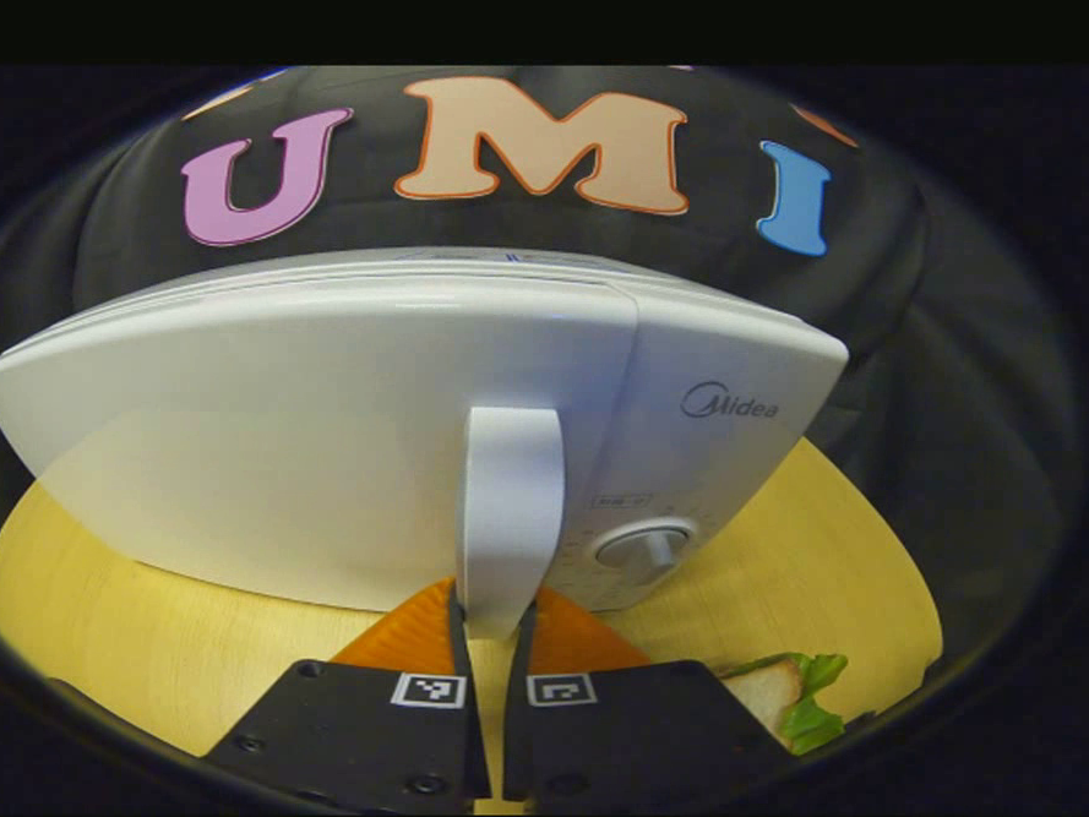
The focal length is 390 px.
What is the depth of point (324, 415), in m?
0.108
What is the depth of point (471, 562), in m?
0.101
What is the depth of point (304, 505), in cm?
13.8
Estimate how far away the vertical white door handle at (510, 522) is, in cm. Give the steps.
Actual span ≈ 2.5 cm
Endpoints: (461, 521), (562, 524)
Span in pixels = √((562 - 461)² + (524 - 521)²) = 101 px
Depth = focal length × actual span / span in pixels = 390 × 2.5 / 101 = 9.7 cm
